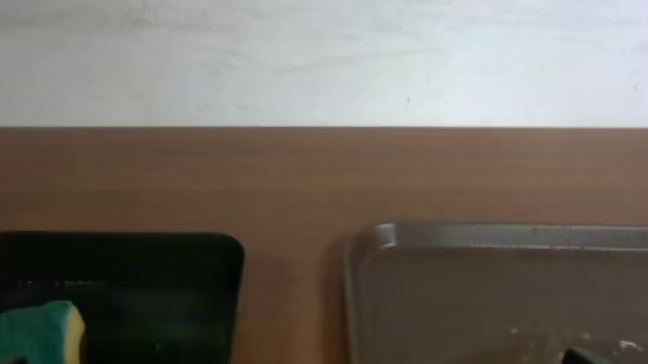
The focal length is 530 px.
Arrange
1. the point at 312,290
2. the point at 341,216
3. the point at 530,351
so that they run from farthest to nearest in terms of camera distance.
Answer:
the point at 341,216 > the point at 312,290 > the point at 530,351

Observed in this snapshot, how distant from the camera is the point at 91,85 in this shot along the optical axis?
0.583m

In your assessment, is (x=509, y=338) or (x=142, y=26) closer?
(x=509, y=338)

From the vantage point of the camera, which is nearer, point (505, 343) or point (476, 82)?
point (505, 343)

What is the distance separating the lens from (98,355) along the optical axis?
1.023ft

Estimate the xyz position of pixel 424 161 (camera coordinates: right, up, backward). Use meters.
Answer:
(0.105, 0.021, -0.561)

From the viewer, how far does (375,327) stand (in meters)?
0.344

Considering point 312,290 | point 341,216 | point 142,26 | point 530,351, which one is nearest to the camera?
point 530,351

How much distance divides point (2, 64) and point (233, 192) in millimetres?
312

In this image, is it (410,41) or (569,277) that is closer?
(569,277)

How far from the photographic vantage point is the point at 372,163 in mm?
553

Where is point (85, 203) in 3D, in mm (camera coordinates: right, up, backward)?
(-216, -20, -465)

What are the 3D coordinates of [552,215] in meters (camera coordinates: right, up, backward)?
(0.204, -0.030, -0.477)

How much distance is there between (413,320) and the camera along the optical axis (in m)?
0.352

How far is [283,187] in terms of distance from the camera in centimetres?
50.5

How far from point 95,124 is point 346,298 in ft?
1.322

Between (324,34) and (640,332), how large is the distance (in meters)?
0.394

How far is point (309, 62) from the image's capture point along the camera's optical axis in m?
0.581

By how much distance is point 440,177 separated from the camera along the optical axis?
1.748ft

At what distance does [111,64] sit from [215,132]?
13.5 cm

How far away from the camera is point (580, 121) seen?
63.2cm

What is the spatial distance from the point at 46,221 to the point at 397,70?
38.5 centimetres

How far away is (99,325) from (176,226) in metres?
0.121
